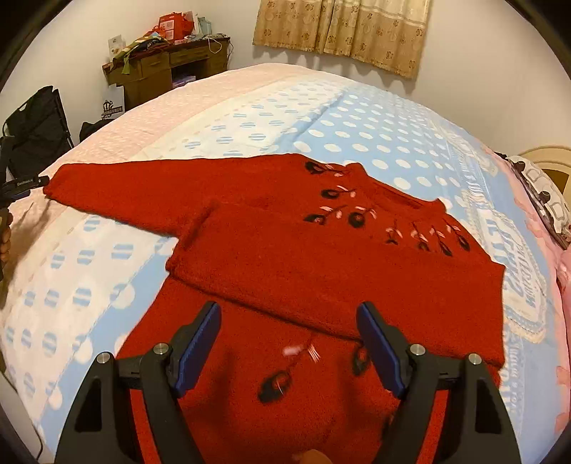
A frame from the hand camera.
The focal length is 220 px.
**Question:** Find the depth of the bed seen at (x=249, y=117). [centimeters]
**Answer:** Somewhere near 40.1 cm.

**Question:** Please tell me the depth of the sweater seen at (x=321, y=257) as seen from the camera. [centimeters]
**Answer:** Somewhere near 20.0 cm.

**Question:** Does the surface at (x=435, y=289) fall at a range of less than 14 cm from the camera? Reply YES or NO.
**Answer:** NO

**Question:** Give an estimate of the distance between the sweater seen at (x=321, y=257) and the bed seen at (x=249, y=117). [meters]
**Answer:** About 0.364 m apart.

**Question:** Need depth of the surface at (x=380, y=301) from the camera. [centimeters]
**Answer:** 17.8 cm, roughly.

